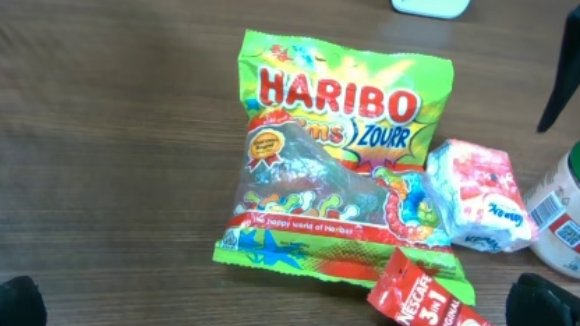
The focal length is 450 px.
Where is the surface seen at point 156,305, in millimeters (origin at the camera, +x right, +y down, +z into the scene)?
(-66, 71, 225)

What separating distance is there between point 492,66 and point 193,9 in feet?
0.966

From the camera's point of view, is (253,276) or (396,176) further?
(396,176)

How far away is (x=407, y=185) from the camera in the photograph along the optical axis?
274 millimetres

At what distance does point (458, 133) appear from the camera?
36.7cm

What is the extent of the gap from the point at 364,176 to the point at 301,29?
192 millimetres

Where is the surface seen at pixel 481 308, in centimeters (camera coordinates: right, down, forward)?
(11.0, 8.4, 26.6)

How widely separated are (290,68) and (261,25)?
0.124 metres

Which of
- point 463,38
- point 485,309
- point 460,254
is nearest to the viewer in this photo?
point 485,309

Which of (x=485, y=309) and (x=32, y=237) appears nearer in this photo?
(x=32, y=237)

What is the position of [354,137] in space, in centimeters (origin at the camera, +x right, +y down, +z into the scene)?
(4.1, -1.7, 29.1)

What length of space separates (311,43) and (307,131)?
0.065 metres

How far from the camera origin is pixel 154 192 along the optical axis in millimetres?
267

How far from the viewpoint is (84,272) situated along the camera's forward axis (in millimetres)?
227

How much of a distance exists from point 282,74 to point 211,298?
0.147 metres

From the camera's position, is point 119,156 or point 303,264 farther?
point 119,156

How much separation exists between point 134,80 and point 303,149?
0.143 m

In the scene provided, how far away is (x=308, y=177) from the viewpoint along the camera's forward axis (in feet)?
0.835

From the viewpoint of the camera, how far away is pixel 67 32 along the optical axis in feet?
1.115

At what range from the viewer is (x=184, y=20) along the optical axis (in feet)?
1.262

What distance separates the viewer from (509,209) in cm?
27.5

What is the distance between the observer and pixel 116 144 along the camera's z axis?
0.928 ft

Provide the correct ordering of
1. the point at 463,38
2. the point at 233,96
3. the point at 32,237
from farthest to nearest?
the point at 463,38 > the point at 233,96 > the point at 32,237
